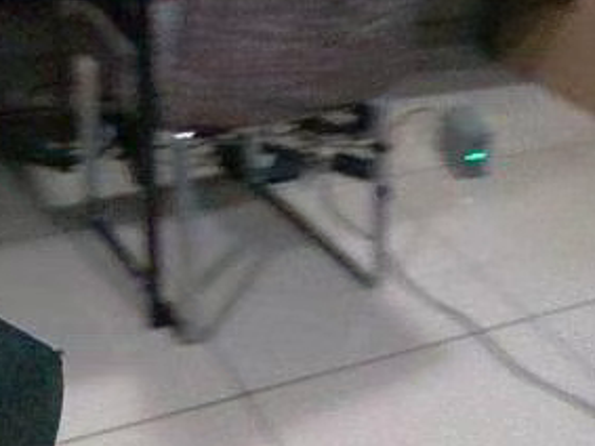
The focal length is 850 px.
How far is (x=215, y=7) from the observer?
1.064 metres

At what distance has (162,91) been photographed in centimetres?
114.9

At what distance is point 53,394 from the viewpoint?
0.098 metres

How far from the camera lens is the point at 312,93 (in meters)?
1.220

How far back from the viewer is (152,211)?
1.266 m

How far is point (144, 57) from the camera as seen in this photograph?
114.5 cm

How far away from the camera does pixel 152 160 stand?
1.220 metres

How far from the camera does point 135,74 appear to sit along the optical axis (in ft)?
3.951
